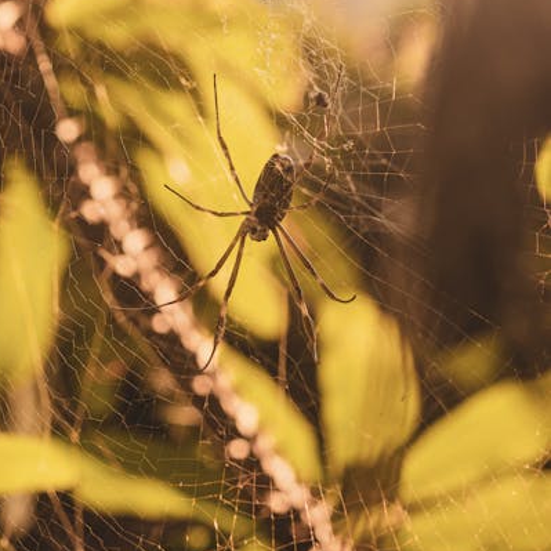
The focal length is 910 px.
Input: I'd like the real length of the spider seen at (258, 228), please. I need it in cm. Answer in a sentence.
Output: The object referred to as the spider seen at (258, 228) is roughly 10.6 centimetres long.
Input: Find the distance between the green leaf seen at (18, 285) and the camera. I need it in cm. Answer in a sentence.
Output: The distance from the camera to the green leaf seen at (18, 285) comes out to 33.0 centimetres.
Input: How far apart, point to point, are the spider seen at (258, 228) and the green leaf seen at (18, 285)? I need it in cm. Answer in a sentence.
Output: The real-world distance between the spider seen at (258, 228) and the green leaf seen at (18, 285) is approximately 9.1 centimetres.
